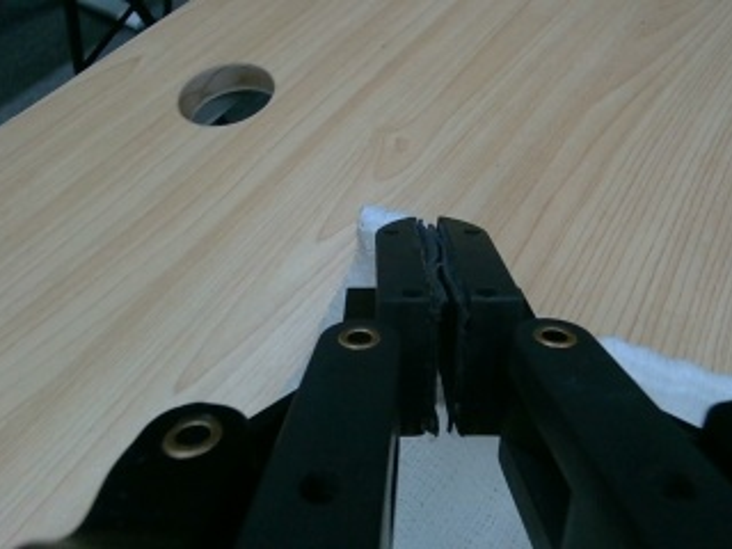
[request] How far away from the viewer does the surface at (337, 252) sit? Measure in millimeters. Roughly is fine.
[reply] approximately 197mm
[request] How far does the surface at (140, 216) lie from the point of view of this shot? Measure in millimeters. Roughly is fine.
[reply] approximately 218mm
[request] What is the distance between the camera and the surface at (243, 145)? Measure in millimeters. Roughly is fine.
[reply] approximately 236mm
[request] Based on this photo, what's the distance between the surface at (337, 252) and the surface at (396, 174)? Measure in millimeters. Roughly is fine.
[reply] approximately 47mm
[request] What's the camera's distance to the surface at (227, 348)? Measure in millimeters. Roughly is fine.
[reply] approximately 179mm
[request] does the surface at (76, 275) exceed 100mm in distance from the camera
[reply] yes
[request] From this vantage point, how far off is the surface at (193, 289)? Measure in millimeters. Roughly is fine.
[reply] approximately 195mm
[request] Camera distance of the surface at (396, 174)? Measure in millimeters. Roughly is fine.
[reply] approximately 217mm
